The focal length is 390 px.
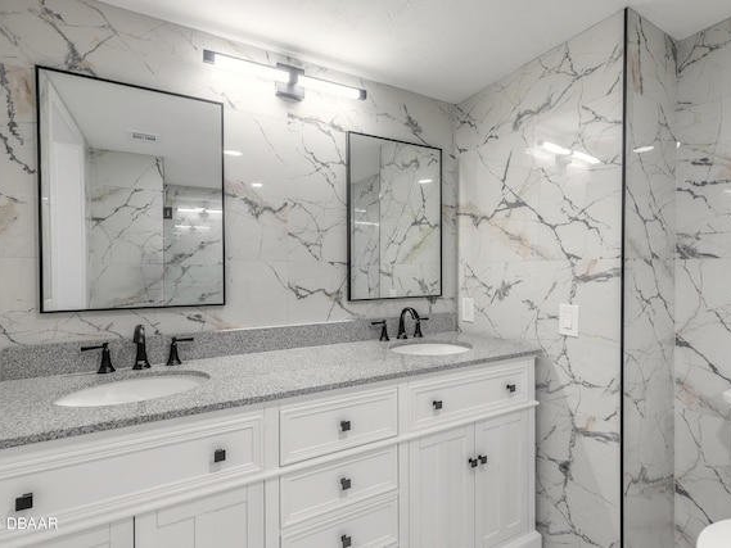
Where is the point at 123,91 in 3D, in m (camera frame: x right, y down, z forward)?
(-0.97, -0.74, 1.56)

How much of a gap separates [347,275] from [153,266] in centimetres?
90

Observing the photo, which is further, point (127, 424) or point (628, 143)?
point (628, 143)

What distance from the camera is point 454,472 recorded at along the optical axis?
1597mm

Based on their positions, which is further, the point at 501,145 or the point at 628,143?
the point at 501,145

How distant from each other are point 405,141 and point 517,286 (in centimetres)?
103

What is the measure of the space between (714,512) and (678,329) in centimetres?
79

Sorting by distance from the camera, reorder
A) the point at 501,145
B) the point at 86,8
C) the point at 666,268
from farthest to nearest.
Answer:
1. the point at 501,145
2. the point at 666,268
3. the point at 86,8

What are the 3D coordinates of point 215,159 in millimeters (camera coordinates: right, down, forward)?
(-669, -509, 1719)

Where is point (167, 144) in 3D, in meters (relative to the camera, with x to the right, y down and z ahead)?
(-0.84, -0.55, 1.64)

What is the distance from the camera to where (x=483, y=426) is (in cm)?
168

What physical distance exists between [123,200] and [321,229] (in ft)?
2.82

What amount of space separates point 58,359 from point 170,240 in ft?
1.94

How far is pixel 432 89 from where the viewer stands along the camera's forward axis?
223cm

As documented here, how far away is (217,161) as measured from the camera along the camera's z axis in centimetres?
172

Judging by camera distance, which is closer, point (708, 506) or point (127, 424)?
point (127, 424)

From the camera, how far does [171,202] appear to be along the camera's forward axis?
64.3 inches

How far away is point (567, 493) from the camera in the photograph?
5.85 ft

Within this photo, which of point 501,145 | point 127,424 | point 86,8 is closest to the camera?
point 127,424

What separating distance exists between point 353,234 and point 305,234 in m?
0.27

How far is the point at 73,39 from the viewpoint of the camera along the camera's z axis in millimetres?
1482

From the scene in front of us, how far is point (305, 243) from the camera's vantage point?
193 cm

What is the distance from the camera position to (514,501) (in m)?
1.78
